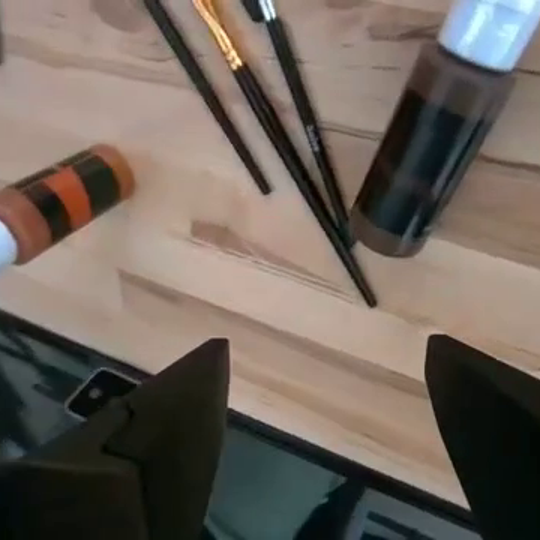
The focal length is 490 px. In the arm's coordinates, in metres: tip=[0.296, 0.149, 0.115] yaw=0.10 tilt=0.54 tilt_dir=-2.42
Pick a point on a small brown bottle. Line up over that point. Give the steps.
Small brown bottle: pixel (458, 87)
Going straight down, the gripper lands at: (432, 177)
Error right in the picture: about 0.003 m
Error up in the picture: about 0.032 m
Picture right, in the arm's axes = (cos(yaw), sin(yaw)) = (cos(0.10), sin(0.10)) = (0.995, 0.100)
Picture up, in the arm's axes = (-sin(yaw), cos(yaw)) = (-0.100, 0.995)
Move = error right * picture right + error up * picture up = 0.003 * (0.995, 0.100) + 0.032 * (-0.100, 0.995) = (0.000, 0.032) m
New position = tip + move = (0.296, 0.149) + (0.000, 0.032) = (0.296, 0.181) m
Length of the move = sqrt(0.000^2 + 0.032^2) = 0.032 m
Lined up before the move (within 0.02 m)? 0.032 >= 0.02, so no
